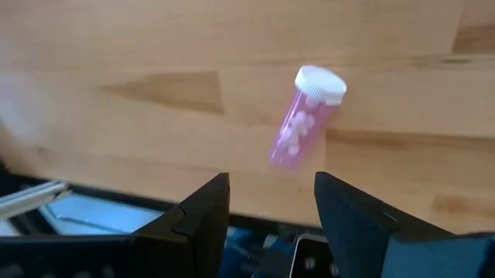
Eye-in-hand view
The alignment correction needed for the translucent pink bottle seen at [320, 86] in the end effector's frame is 2.3 cm right and 3.7 cm up.
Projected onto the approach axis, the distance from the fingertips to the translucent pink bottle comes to 3.0 cm.
